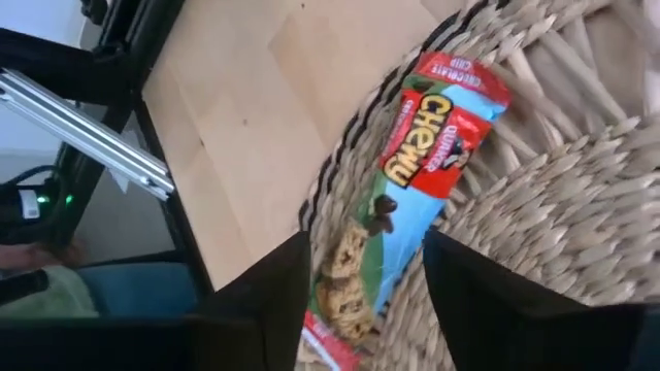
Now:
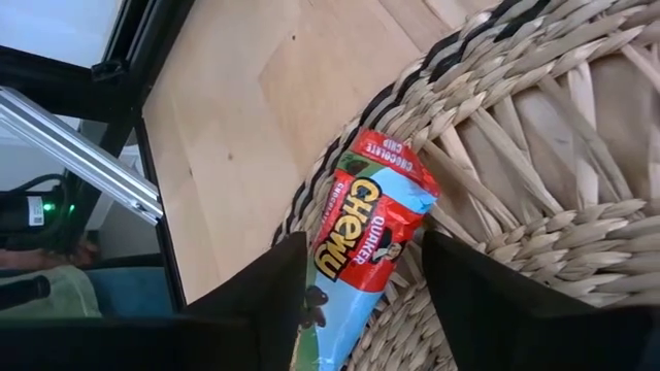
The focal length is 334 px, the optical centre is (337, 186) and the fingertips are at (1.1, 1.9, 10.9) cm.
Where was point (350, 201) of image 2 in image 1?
[421, 115]
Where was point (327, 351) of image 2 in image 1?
[391, 260]
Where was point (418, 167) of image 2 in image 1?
[489, 80]
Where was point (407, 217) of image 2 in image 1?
[479, 125]
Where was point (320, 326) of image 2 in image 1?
[387, 232]
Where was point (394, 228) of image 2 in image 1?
[465, 136]
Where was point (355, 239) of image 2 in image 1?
[427, 148]
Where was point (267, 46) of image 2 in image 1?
[275, 17]
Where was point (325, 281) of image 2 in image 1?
[395, 190]
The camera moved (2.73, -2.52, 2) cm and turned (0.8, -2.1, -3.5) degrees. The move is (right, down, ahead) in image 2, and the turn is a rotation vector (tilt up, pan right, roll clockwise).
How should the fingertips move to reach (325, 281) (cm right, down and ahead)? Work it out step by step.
In image 1: (395, 190)
Lens distortion: small
Without the rotation = (395, 190) rotated by (-0.8, 2.1, 3.5) degrees = (407, 199)
Parallax in x = 407 - 325 = 82 px
Pixels from centre = 407 - 337 = 70 px
Depth = (focal length · move right - pixels from centre · move ahead) / parallax = (334 · 2.73 - 70 · 2) / 82 = (911.82 - 140) / 82 = 771.82 / 82 = 9.4 cm
Right of the camera = (x - centre x) · depth / focal length = (325 - 337) · 9.4 / 334 = -0.3 cm
Down from the camera = (y - centre y) · depth / focal length = (281 - 186) · 9.4 / 334 = 2.7 cm
From the fingertips = (right, down, depth) - fingertips = (-0.3, 2.7, 9.4) - (1.1, 1.9, 10.9) = (-1.4, 0.8, -1.5) cm
Between the fingers? yes
